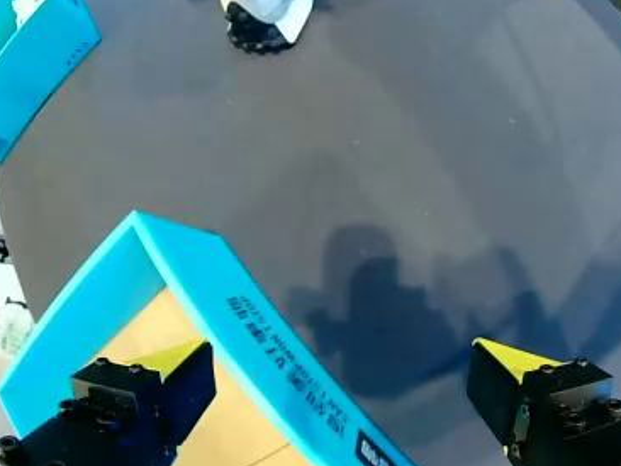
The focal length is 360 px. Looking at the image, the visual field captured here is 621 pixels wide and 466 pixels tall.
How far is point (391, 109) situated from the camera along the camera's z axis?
1.156 ft

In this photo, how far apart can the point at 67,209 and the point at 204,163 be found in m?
0.231

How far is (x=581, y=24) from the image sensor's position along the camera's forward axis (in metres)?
0.320

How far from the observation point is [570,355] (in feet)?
0.942

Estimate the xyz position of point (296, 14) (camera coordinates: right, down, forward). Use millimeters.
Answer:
(-22, -253, 362)

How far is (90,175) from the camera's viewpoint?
0.415 meters

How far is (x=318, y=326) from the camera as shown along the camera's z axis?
1.113ft

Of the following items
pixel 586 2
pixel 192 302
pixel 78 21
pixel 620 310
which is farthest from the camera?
pixel 78 21

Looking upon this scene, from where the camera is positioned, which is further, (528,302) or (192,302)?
(528,302)

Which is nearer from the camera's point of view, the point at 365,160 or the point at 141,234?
the point at 141,234

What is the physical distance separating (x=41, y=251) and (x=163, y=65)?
0.322 meters

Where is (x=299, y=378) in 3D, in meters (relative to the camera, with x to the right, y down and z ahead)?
(-0.010, 0.114, 0.265)

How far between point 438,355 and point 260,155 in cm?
27.2

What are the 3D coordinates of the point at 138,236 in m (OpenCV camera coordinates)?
(-0.130, 0.004, 0.248)

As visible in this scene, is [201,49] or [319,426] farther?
[201,49]

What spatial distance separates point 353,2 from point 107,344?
0.518 meters

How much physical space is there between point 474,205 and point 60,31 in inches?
24.22

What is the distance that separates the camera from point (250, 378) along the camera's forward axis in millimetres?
207

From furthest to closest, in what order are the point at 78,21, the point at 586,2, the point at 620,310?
the point at 78,21 → the point at 586,2 → the point at 620,310

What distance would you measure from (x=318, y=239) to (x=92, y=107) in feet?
1.269

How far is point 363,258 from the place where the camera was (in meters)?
0.339

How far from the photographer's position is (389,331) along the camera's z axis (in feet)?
1.072

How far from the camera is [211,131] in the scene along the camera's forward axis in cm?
38.6
